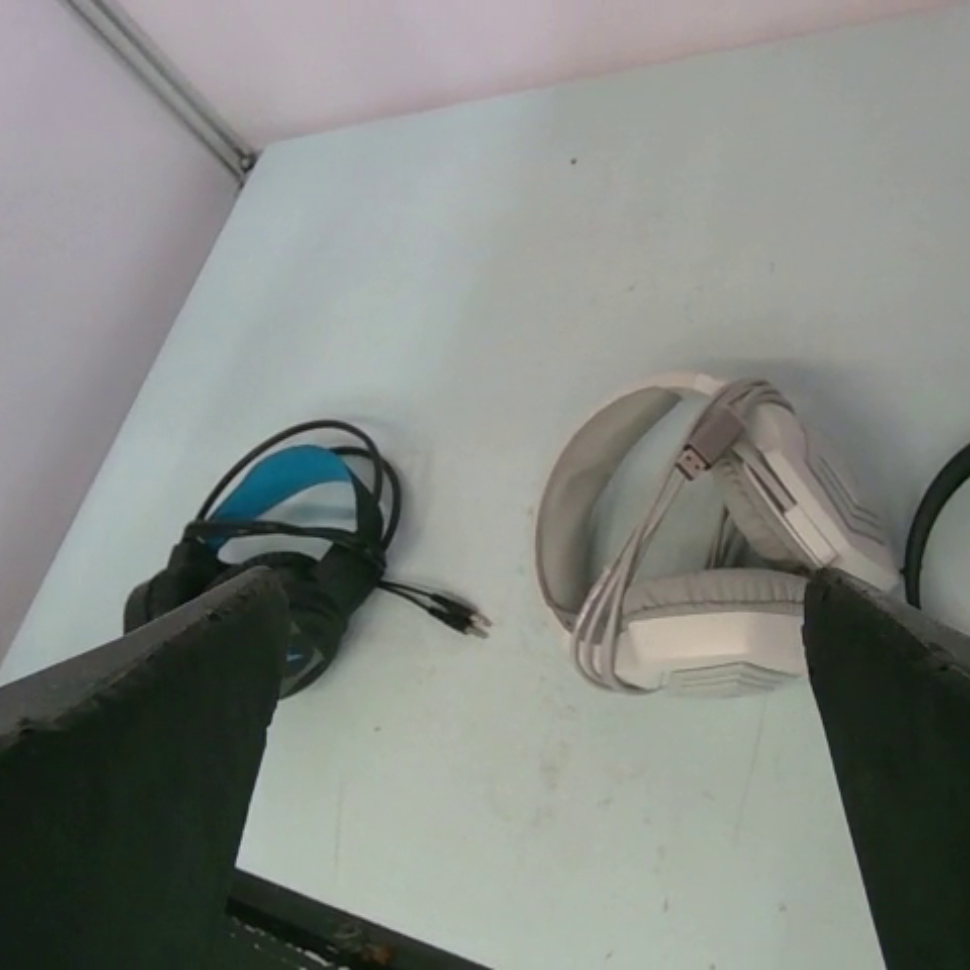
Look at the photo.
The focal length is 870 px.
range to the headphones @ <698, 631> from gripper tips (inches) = 10.4
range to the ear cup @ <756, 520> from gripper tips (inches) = 11.7
